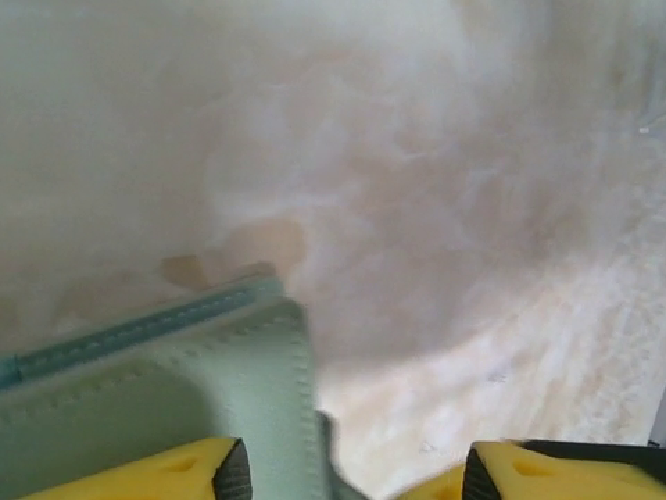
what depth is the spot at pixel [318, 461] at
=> 111 mm.
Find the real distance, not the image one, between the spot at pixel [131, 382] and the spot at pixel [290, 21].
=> 81 mm.
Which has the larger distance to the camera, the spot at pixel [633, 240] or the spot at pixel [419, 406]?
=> The spot at pixel [633, 240].
